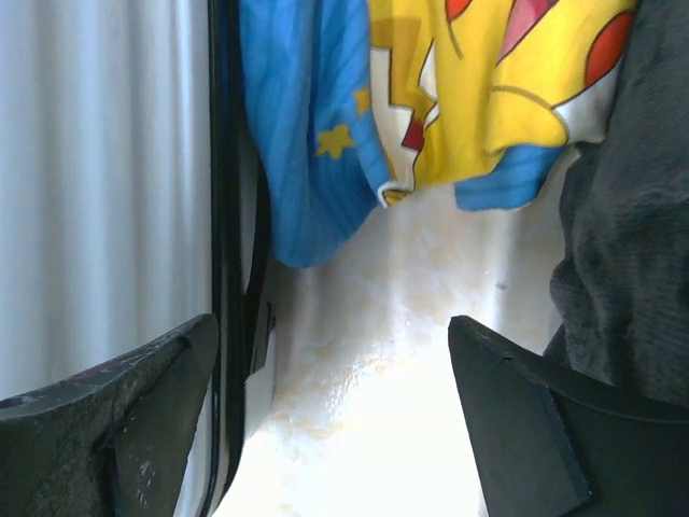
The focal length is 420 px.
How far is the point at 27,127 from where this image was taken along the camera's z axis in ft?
0.44

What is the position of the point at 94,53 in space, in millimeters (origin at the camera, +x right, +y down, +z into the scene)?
(-90, -75, 150)

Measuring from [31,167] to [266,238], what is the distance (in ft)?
0.37

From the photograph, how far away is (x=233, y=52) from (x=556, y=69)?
0.479 feet

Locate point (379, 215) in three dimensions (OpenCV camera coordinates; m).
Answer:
(0.024, -0.032, 0.290)

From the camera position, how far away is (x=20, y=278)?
134 mm

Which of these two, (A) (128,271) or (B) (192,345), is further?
(A) (128,271)

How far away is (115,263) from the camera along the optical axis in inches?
6.40

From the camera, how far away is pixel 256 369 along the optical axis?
0.25m

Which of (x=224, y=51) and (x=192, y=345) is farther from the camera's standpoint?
(x=224, y=51)

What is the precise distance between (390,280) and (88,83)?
202mm

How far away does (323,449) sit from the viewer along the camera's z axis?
31.2 cm

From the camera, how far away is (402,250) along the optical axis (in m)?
0.29

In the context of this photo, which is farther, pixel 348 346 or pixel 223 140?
pixel 348 346

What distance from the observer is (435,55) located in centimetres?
23.8

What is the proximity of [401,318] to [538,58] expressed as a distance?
0.17m

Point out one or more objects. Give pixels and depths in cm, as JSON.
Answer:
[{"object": "white shell", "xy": [97, 182], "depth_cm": 15.5}]

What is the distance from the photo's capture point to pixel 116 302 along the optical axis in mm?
163
